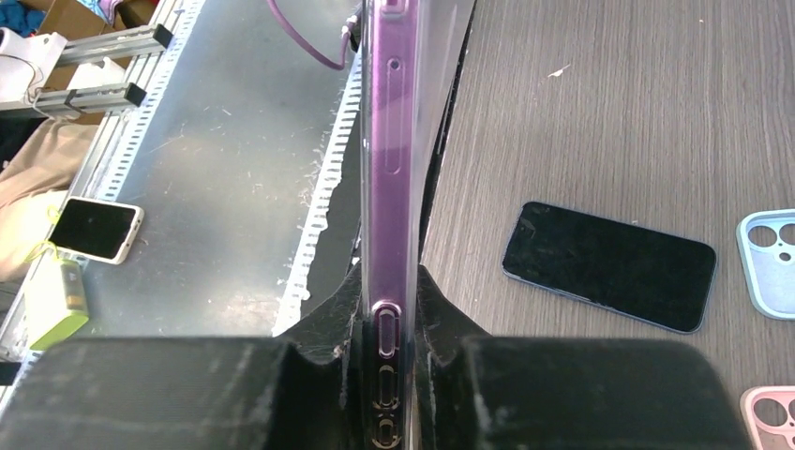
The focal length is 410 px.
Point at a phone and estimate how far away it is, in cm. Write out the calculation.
Position in the image: (620, 266)
Edges: (598, 306), (620, 222)
Size in pixels = sqrt((620 - 598)^2 + (306 - 222)^2) = 87 px
Actual size: about 7.0 cm
Depth = focal length * actual size / size in pixels = 410 * 7.0 / 87 = 33.0 cm
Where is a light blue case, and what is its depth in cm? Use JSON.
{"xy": [769, 262], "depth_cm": 28.3}
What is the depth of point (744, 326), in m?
0.278
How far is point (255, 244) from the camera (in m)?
0.456
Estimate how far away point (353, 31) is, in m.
0.517
